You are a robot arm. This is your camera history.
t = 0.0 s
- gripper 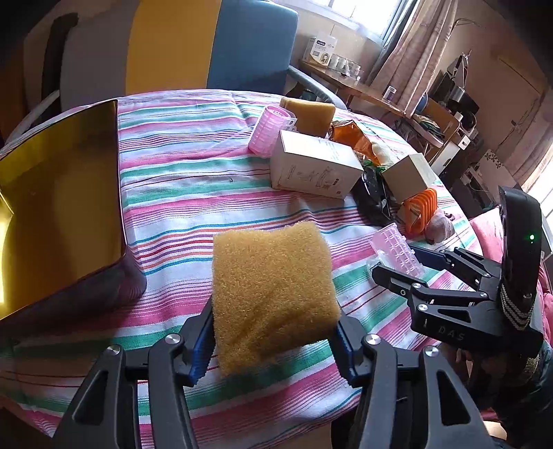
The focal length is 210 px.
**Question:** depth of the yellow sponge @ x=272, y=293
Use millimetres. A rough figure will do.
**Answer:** About 91 millimetres.

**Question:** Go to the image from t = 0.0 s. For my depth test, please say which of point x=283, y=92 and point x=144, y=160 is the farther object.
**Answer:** Point x=283, y=92.

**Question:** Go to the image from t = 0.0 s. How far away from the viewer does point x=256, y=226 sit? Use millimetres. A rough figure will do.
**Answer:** About 194 millimetres.

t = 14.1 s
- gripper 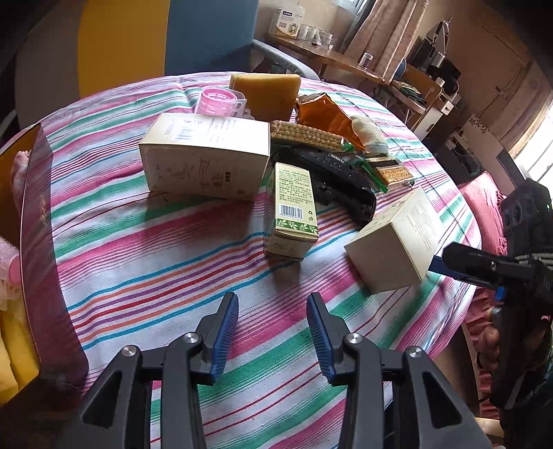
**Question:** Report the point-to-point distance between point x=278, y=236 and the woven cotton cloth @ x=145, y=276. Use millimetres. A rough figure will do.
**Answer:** About 94 millimetres.

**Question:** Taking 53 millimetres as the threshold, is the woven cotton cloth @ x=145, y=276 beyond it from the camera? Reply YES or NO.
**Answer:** YES.

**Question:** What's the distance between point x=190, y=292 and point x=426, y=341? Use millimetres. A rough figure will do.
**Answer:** About 214 millimetres.

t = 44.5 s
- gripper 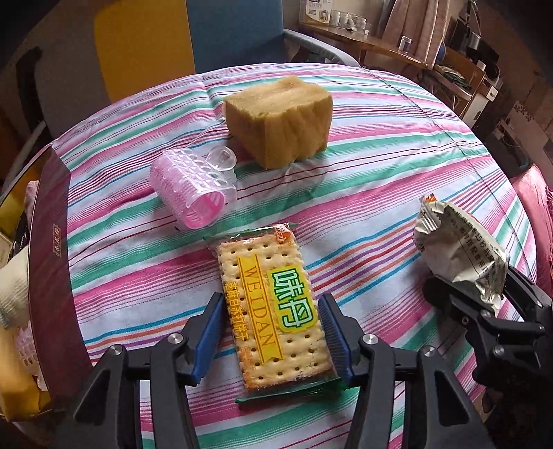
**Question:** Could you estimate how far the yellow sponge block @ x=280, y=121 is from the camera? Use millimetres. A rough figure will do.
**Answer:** About 131 millimetres.

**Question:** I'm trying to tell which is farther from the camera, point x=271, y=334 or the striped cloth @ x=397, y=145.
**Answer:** The striped cloth @ x=397, y=145.

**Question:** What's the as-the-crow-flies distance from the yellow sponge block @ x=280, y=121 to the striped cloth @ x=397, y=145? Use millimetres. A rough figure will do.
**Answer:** About 162 millimetres.

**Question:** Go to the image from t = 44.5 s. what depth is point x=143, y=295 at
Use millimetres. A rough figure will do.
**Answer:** About 119 millimetres.

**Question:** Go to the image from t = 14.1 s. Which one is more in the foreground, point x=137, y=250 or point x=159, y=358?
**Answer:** Point x=159, y=358.

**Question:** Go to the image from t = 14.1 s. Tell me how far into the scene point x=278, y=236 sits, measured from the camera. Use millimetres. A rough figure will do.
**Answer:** About 134 millimetres.

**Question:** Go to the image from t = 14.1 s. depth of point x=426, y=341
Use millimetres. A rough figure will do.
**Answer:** About 150 millimetres.

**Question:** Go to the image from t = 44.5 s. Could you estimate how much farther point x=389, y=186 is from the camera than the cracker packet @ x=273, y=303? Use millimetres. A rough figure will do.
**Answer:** About 66 millimetres.

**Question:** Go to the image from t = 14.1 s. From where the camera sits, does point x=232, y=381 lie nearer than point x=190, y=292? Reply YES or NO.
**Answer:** YES.

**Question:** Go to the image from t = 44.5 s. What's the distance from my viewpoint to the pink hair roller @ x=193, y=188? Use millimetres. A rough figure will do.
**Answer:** About 119 millimetres.

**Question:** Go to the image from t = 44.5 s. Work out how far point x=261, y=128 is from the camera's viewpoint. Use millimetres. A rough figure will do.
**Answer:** About 133 millimetres.

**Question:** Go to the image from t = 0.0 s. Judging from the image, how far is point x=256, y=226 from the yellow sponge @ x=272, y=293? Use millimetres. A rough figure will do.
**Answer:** About 111 millimetres.

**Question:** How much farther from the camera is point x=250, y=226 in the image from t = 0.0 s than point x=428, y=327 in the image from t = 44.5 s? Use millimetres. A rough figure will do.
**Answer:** 80 millimetres.

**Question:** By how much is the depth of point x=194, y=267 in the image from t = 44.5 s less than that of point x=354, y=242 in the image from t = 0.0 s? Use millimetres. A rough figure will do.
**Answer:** 80 millimetres.

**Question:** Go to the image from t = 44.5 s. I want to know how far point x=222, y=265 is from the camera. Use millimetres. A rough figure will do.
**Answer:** About 112 millimetres.

